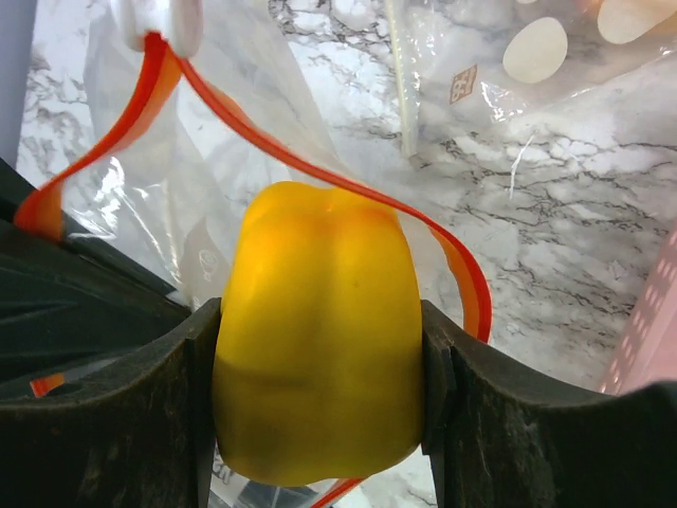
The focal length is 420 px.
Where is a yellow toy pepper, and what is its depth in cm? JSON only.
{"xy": [317, 307], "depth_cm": 11.0}
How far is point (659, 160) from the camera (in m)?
0.223
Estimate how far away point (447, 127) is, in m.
0.271
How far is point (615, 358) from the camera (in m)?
0.243
